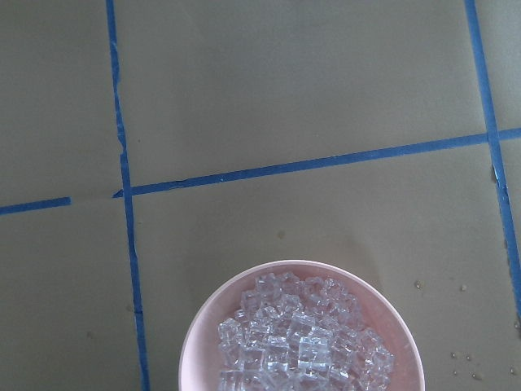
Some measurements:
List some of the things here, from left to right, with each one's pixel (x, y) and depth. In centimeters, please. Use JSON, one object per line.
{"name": "pink bowl", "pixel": [200, 360], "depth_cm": 35.3}
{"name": "clear plastic cube", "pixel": [277, 348], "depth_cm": 36.4}

